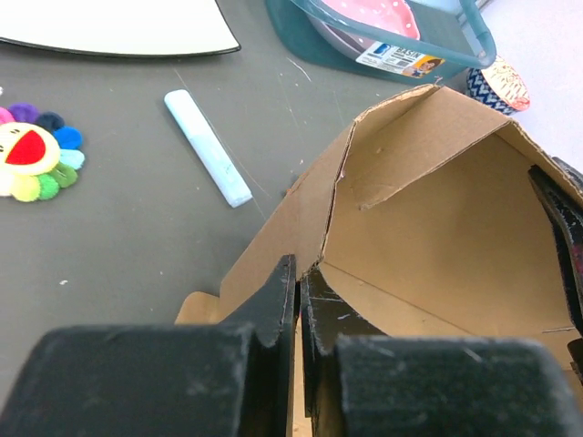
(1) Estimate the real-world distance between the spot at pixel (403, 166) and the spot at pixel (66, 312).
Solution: Around 229 millimetres.
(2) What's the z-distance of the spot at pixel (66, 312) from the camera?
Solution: I'd say 232 millimetres.
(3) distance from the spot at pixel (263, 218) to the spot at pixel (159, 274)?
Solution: Looks like 104 millimetres.
